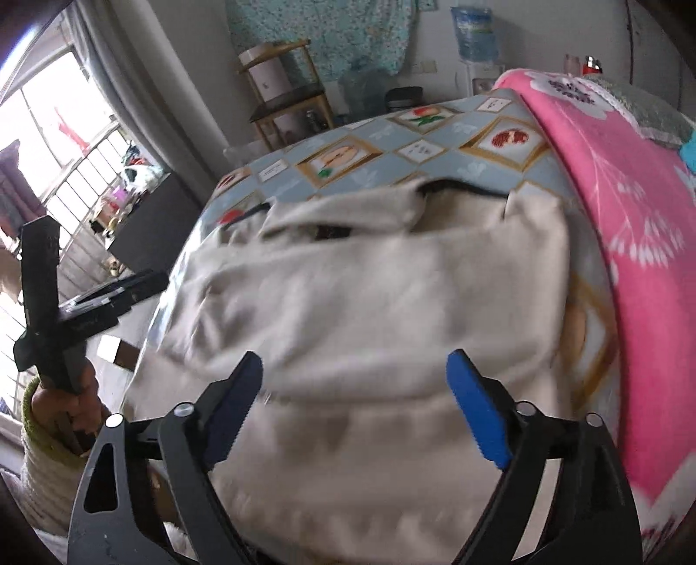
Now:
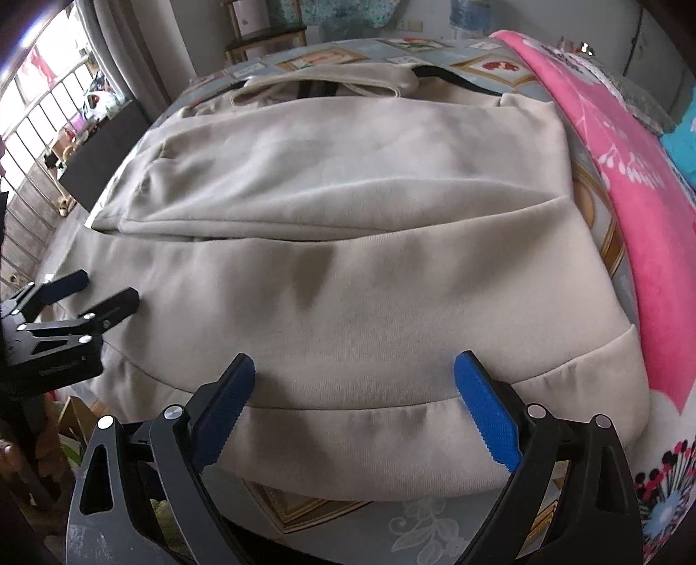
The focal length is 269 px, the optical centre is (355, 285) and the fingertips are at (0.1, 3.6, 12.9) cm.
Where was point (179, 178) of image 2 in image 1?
[228, 326]
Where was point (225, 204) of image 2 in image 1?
[270, 370]
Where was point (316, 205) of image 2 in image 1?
[335, 384]
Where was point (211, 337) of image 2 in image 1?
[271, 466]
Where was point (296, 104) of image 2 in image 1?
[315, 251]
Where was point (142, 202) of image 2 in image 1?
[201, 345]
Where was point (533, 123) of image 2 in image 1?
[536, 236]
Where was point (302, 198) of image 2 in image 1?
[326, 376]
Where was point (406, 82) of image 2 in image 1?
[411, 210]
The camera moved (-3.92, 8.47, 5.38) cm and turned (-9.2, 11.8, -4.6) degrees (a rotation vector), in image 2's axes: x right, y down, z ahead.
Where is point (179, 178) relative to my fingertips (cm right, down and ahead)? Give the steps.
Same point in image 1: (228, 326)
Lens distortion: too large to triangulate
Estimated depth ~ 18.4 cm
Right of the camera ~ -15.4 cm
Down from the camera ~ -9.3 cm
From the fingertips = (right, down, depth) - fingertips = (-15.4, -9.3, 18.4) - (0.1, 3.6, 12.9) = (-15.5, -12.9, 5.5) cm
Would closing now pinch that exact spot? no
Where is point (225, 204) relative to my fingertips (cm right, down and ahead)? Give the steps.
Same point in image 1: (270, 370)
Lens distortion: too large to triangulate
Estimated depth ~ 15.2 cm
Right of the camera ~ -8.3 cm
Down from the camera ~ -5.2 cm
From the fingertips = (right, down, depth) - fingertips = (-8.3, -5.2, 15.2) - (0.1, 3.6, 12.9) = (-8.4, -8.8, 2.3) cm
Would closing now pinch that exact spot? no
